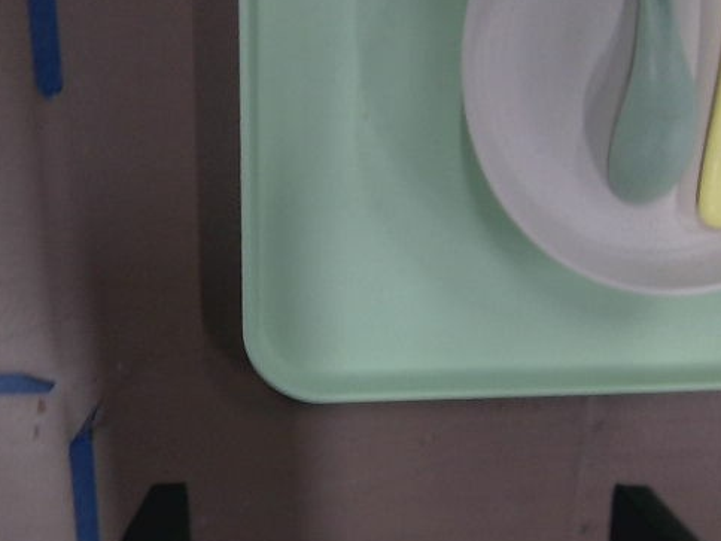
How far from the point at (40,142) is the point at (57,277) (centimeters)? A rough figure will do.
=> 5
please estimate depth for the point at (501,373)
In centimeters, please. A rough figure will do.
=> 33
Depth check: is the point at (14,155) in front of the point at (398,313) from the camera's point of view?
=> yes
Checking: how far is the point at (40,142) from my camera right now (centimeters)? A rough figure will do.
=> 27
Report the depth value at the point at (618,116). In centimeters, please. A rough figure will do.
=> 30
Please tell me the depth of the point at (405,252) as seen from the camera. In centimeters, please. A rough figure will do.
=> 30
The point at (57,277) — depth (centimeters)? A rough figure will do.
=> 28
